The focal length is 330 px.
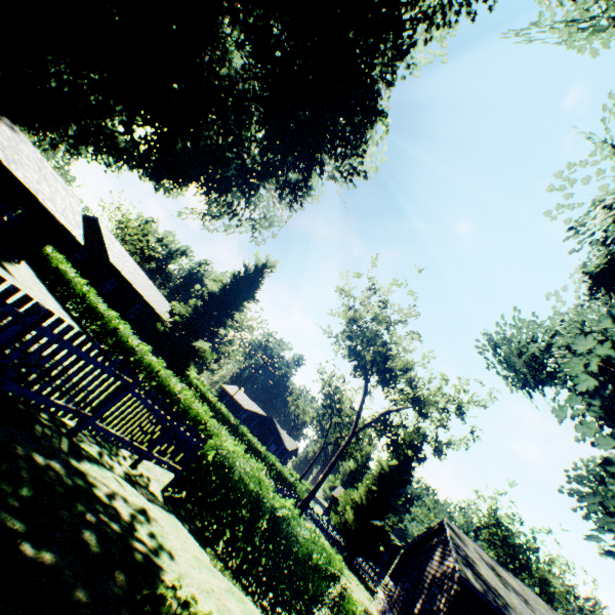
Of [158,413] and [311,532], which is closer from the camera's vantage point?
[158,413]

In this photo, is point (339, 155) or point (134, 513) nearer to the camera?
point (134, 513)

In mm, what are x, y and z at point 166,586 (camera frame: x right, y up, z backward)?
(-1499, -2967, -3519)

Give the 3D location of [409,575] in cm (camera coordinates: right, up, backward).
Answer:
(628, -1645, -2037)

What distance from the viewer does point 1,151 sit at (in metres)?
17.4

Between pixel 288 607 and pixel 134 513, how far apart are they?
613cm

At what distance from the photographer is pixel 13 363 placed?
28.1 ft

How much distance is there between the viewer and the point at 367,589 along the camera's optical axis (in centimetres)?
2882

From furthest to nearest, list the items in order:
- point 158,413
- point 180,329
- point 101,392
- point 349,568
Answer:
point 180,329
point 349,568
point 158,413
point 101,392

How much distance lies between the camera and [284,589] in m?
7.98

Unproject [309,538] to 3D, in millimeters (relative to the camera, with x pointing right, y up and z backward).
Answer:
(43, -6152, -8818)

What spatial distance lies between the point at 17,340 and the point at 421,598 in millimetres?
20671

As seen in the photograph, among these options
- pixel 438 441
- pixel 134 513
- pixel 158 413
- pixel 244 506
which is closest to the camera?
pixel 134 513

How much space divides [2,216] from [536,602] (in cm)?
4126

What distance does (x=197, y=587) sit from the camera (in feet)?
13.5

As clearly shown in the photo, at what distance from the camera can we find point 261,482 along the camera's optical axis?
9.39 metres

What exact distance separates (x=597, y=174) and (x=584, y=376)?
26.0 feet

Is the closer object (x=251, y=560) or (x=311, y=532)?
(x=251, y=560)

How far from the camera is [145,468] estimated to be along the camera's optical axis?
996cm

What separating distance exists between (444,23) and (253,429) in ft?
235

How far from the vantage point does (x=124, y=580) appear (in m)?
3.06

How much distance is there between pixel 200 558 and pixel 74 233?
2198 centimetres

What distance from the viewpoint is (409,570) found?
828 inches
